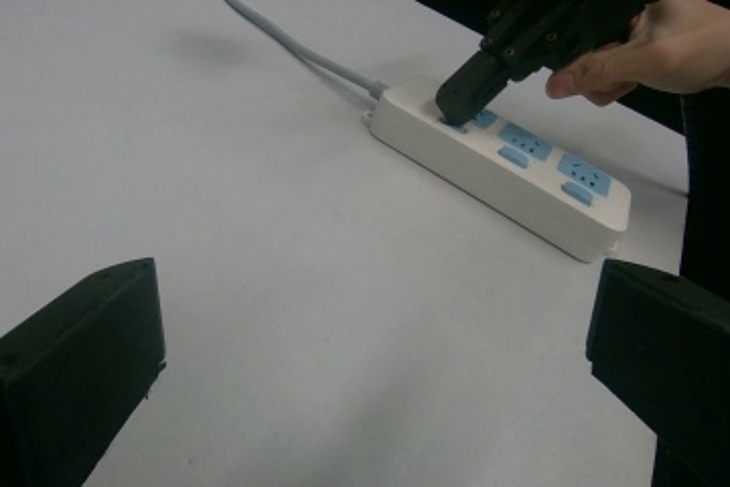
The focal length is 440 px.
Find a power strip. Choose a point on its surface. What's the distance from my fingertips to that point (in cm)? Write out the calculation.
Where the fingertips would meet: pixel (372, 273), depth: about 11.4 cm
Power strip: pixel (542, 187), depth: about 25.4 cm
Forward = object depth - fingertip depth = 25.4 - 11.4 = 14.0 cm
Right of the fingertips: about 11.1 cm
Down from the fingertips: about -4.0 cm
Distance = sqrt(forward^2 + right^2 + down^2) = sqrt(14.0^2 + 11.1^2 + (-4.0)^2) = 18.3 cm
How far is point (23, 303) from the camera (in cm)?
15.2
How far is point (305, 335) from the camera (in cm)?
17.5
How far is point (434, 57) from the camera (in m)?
0.449
